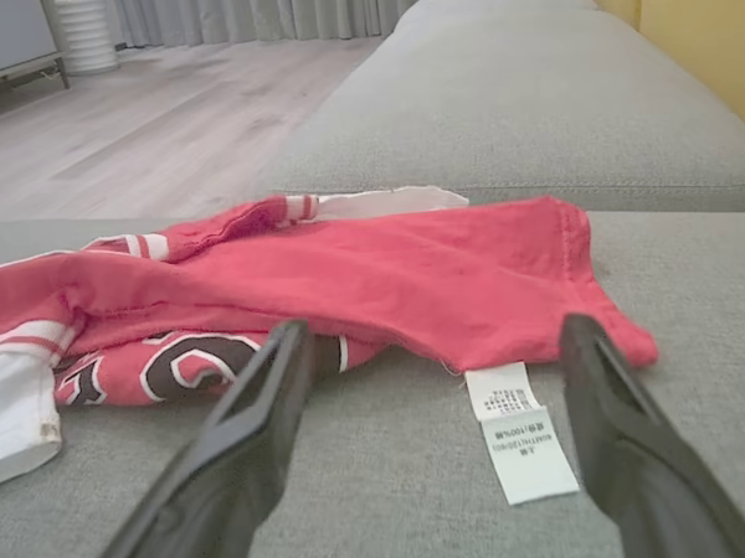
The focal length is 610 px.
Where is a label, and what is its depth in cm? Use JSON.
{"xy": [525, 430], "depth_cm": 22.4}
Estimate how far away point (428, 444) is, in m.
0.22
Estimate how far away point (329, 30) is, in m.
3.63
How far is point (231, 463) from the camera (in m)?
0.08
